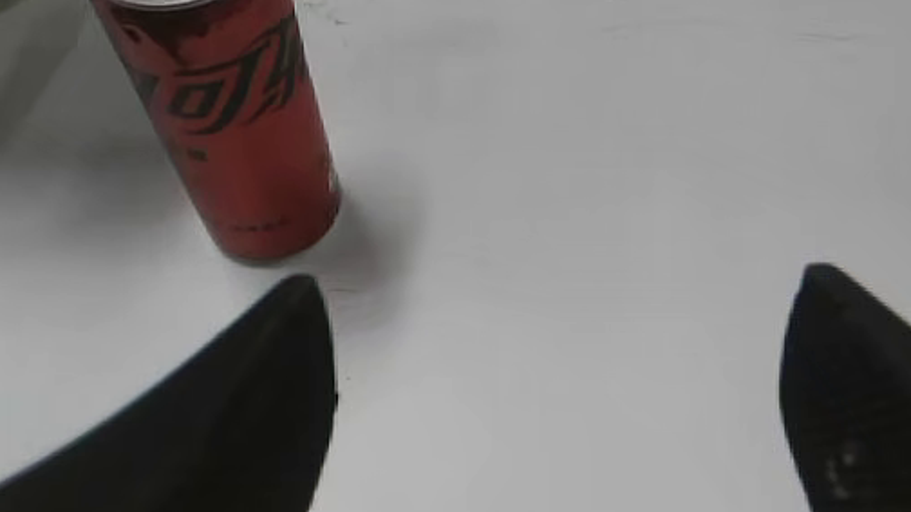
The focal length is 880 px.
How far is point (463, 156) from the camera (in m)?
0.398
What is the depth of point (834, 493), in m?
0.107
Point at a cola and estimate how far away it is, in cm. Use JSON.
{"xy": [217, 84], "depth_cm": 28.0}
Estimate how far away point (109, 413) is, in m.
0.317
